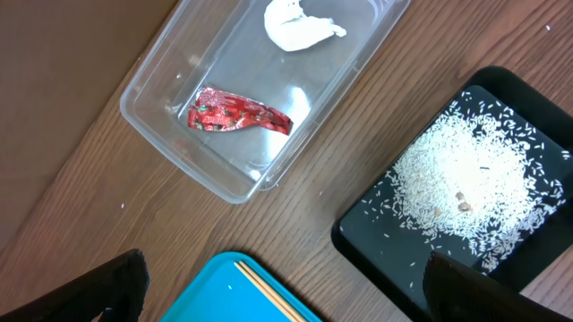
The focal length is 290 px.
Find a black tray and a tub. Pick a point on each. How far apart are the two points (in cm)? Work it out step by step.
Black tray: at (359, 223), depth: about 36.9 cm
Tub: at (170, 66), depth: about 34.8 cm
Gap in the image plane: about 30.2 cm
Depth gap = 36.9 - 34.8 = 2.1 cm
Total distance = sqrt(gap in the image plane^2 + depth gap^2) = sqrt(30.2^2 + 2.1^2) = 30.3 cm
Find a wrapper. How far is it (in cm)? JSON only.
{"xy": [238, 114], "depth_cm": 37.2}
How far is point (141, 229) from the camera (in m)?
0.429
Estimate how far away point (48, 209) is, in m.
0.460
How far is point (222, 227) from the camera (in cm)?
40.6
